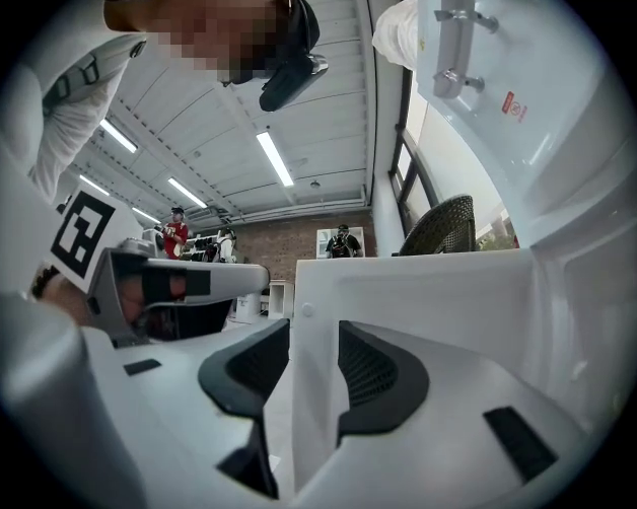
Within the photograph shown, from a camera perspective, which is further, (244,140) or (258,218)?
(258,218)

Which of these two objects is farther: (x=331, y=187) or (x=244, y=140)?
(x=331, y=187)

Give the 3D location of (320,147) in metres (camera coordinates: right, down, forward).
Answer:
(0.030, -1.869, 2.340)

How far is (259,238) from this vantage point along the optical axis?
4.011m

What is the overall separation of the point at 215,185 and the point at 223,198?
1.648 feet

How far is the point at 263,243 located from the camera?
12.895ft

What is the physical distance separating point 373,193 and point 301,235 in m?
1.932

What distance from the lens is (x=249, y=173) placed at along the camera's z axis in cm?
288.8

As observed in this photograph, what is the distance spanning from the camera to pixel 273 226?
4.019m

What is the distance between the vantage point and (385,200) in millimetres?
2331

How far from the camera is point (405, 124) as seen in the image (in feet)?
4.883

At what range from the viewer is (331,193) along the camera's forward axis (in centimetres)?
351.4

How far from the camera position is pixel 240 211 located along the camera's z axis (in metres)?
4.242

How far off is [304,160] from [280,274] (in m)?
2.529

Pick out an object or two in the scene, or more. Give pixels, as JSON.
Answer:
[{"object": "door", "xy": [418, 299]}, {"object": "small red-and-white label", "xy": [508, 103]}, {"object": "dispenser", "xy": [519, 146]}]

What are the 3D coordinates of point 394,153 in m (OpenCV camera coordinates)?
(1.238, -1.635, 2.069)

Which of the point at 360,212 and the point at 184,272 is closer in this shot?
the point at 184,272

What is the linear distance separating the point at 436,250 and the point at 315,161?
9.625 feet
